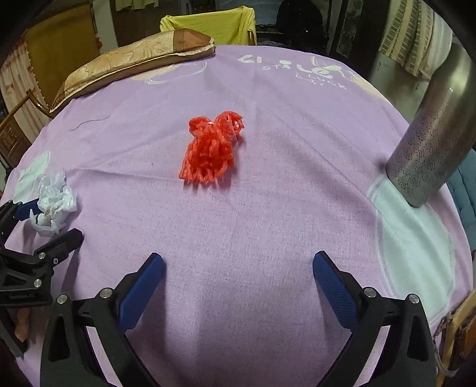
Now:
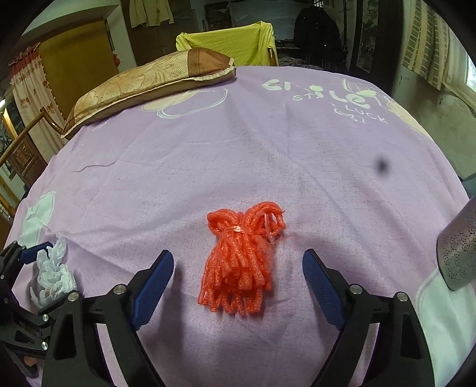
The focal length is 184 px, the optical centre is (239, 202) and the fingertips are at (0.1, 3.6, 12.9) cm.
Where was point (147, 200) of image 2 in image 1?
[140, 131]
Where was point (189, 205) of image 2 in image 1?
[174, 128]
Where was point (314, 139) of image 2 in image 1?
[273, 91]
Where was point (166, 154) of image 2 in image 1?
[155, 104]
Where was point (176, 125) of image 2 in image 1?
[162, 87]
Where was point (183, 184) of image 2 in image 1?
[169, 118]
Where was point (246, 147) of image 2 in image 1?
[218, 96]
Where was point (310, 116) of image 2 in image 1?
[273, 79]
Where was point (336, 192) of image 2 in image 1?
[286, 118]
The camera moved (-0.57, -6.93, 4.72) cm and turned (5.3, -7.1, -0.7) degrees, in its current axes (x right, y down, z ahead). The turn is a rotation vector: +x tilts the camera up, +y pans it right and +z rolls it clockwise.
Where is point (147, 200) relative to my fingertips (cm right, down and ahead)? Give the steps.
Match in image 1: (140, 131)
Lens distortion: too large to triangulate
Estimated depth ≈ 16.6 cm
Right of the camera ≈ -9.2 cm
Down from the camera ≈ -0.2 cm
From the fingertips = (right, down, depth) − fingertips = (-9.2, -0.2, 16.6) − (0.1, 3.6, 12.9) = (-9.3, -3.8, 3.7) cm
Would the fingertips close on that exact spot? no
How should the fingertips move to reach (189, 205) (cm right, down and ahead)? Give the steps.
Match in image 1: (174, 128)
Lens distortion: too large to triangulate
Estimated depth ≈ 15.5 cm
Right of the camera = (x − centre x) × depth / focal length = (189 − 239) × 15.5 / 184 = -4.2 cm
Down from the camera = (y − centre y) × depth / focal length = (205 − 202) × 15.5 / 184 = 0.3 cm
From the fingertips = (right, down, depth) − fingertips = (-4.2, 0.3, 15.5) − (0.1, 3.6, 12.9) = (-4.3, -3.3, 2.6) cm
Would the fingertips close on that exact spot? no
